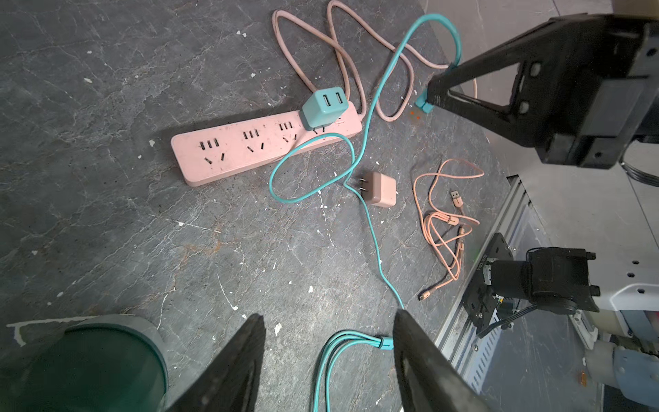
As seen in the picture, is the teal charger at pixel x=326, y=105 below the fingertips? no
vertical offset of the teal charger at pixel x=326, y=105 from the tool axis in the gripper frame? up by 6 centimetres
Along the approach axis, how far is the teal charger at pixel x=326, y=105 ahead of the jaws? 20 centimetres
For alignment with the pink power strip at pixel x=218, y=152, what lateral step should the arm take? left by 11 centimetres
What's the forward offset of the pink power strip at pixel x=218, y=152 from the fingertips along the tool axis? 16 centimetres
